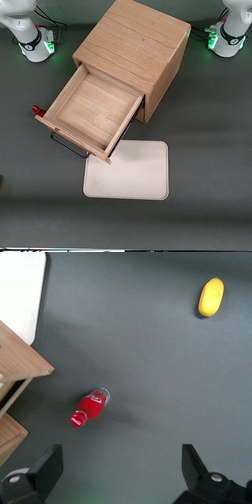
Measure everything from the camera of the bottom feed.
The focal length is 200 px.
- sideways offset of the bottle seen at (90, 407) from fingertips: left: 8.3 cm
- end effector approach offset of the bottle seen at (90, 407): 28.2 cm
